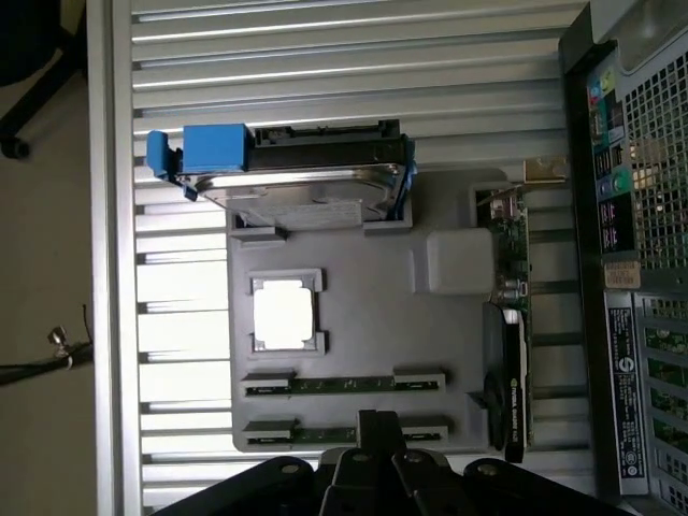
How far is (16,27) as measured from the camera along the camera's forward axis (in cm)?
79.0

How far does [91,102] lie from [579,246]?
40.5 centimetres

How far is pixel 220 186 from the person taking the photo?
185mm

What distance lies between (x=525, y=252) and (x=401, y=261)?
101 mm

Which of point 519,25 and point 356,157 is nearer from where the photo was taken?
point 356,157

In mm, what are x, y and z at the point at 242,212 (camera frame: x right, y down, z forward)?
(-58, -29, 243)

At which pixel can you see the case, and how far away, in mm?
(634, 321), 301 mm

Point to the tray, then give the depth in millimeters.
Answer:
(376, 321), 321 millimeters

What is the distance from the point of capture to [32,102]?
49.06 inches

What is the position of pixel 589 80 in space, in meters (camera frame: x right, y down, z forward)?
(0.179, -0.133, 0.304)

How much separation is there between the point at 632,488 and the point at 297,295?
0.27m

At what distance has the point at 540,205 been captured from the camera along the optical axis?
1.071 ft

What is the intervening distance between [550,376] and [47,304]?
4.642 feet

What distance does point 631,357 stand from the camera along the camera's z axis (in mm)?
299

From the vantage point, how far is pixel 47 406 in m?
1.24

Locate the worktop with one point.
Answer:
(321, 63)

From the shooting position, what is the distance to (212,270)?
0.34 meters

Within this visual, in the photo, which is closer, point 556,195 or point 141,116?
point 556,195

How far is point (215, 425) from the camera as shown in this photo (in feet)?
1.09

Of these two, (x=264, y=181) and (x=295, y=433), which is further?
(x=295, y=433)
